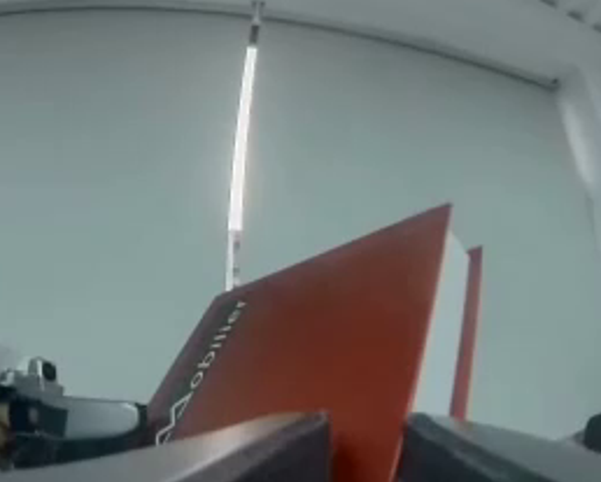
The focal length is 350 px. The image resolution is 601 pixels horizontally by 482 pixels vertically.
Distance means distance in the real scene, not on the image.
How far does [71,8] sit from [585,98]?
2.691 m

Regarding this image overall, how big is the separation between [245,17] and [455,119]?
107.4 cm

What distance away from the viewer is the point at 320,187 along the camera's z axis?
49.67 inches

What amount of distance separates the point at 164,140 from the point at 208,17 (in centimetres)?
66.6

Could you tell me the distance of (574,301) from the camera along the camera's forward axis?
1.307m

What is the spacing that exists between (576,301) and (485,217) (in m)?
0.624

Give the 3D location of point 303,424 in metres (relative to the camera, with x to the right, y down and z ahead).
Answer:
(0.000, 0.055, 0.098)

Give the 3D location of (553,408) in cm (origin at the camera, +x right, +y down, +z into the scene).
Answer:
(102.1, 71.0, 113.8)

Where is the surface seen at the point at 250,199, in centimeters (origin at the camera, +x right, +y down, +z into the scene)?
(-17.2, -14.3, 120.7)

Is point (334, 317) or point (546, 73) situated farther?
point (546, 73)

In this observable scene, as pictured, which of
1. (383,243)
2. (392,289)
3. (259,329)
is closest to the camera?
(392,289)

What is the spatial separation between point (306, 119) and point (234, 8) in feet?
2.200

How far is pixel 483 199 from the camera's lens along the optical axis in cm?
137.4

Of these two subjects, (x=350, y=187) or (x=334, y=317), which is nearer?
(x=334, y=317)

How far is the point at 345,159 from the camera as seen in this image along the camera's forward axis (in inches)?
51.69

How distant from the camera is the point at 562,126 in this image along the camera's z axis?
1643 mm

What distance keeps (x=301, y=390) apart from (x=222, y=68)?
57.54 inches

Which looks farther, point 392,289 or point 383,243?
point 383,243

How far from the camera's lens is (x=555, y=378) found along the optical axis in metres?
1.179

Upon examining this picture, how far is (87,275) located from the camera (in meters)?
1.053

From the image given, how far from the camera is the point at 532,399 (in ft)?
3.739

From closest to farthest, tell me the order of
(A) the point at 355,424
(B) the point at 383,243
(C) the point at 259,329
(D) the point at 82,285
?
(A) the point at 355,424
(B) the point at 383,243
(C) the point at 259,329
(D) the point at 82,285

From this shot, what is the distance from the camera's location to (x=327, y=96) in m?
1.390
